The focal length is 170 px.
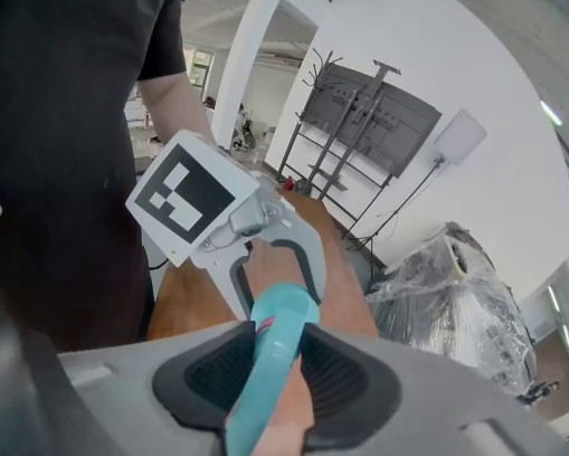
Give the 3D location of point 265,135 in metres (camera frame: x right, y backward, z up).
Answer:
(-0.466, -3.989, 2.328)

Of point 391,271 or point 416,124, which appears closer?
point 416,124

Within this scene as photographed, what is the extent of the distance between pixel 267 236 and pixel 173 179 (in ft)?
0.295

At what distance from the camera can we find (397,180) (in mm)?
1360

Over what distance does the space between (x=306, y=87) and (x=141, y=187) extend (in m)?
2.443

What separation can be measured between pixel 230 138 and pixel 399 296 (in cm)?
228.2

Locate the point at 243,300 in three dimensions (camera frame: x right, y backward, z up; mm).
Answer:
(-45, -173, -79)

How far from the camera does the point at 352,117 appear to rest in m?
1.284

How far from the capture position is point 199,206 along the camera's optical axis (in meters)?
0.108

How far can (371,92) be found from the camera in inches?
43.15

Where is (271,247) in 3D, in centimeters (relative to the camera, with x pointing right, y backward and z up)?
(-4.0, -50.7, -5.9)

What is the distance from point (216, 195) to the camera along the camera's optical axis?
108 mm

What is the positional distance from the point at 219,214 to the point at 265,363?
0.096 metres

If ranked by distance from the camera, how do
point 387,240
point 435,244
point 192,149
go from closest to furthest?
point 192,149 < point 435,244 < point 387,240

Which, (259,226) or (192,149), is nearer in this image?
(192,149)

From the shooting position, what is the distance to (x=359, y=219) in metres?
1.705

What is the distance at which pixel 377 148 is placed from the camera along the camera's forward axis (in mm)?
1284

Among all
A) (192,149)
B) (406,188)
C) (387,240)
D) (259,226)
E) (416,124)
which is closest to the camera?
(192,149)

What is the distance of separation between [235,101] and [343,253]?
6.564 feet

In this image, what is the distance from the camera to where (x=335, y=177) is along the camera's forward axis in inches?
61.25

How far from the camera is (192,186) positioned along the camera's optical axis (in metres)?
0.101

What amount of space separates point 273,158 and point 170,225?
8.579ft
